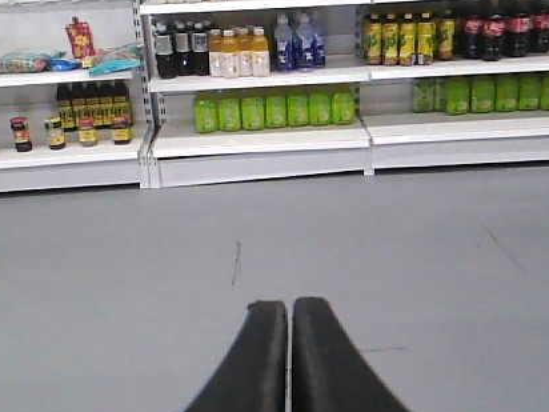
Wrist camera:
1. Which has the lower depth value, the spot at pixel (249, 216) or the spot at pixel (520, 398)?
The spot at pixel (520, 398)
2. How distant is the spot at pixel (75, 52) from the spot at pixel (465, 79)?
5.5 feet
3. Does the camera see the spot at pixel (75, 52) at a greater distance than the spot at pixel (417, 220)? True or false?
True
